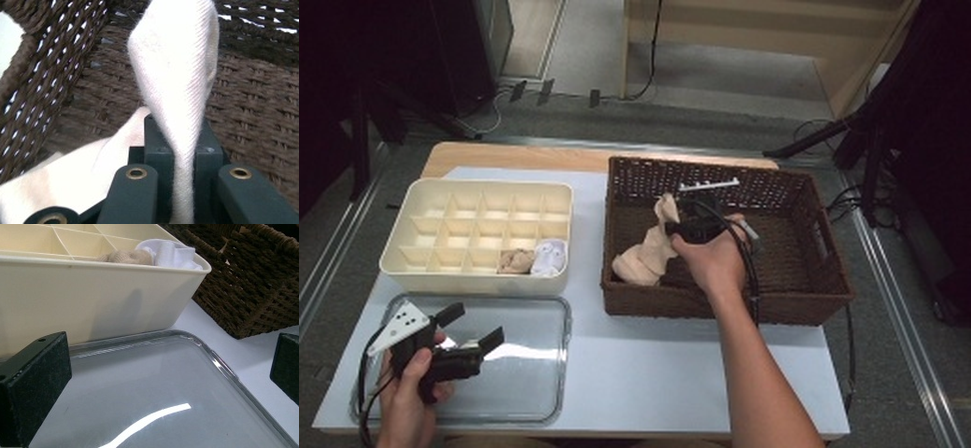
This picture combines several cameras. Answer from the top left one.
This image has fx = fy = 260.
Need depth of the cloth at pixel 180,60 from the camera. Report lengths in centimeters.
The camera is 8.4 cm from the cloth at pixel 180,60.
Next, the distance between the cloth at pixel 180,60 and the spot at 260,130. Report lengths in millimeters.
approx 114 mm
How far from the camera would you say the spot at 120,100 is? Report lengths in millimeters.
The depth is 198 mm.
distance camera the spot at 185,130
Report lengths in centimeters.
Looks like 8.6 cm.
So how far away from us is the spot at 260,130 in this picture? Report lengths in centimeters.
It's 17.3 cm away.
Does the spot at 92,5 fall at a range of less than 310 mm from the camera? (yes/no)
yes
